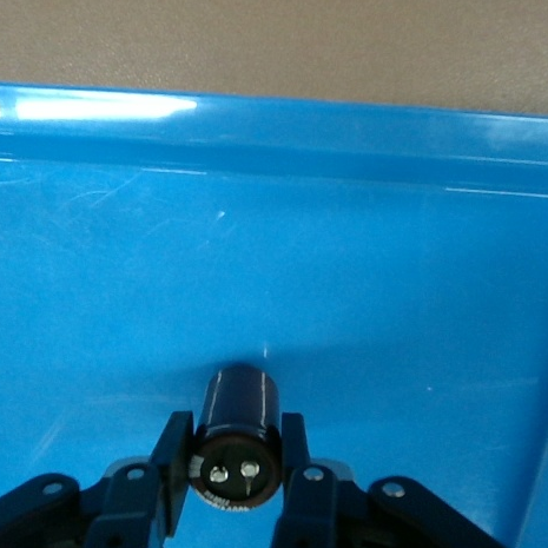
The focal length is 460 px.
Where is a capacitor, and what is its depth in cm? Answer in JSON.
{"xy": [235, 463], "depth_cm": 14.0}
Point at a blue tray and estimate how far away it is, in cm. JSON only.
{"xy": [423, 269], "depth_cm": 17.5}
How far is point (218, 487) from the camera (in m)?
0.141
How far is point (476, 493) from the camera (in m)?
0.206
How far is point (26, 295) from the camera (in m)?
0.181
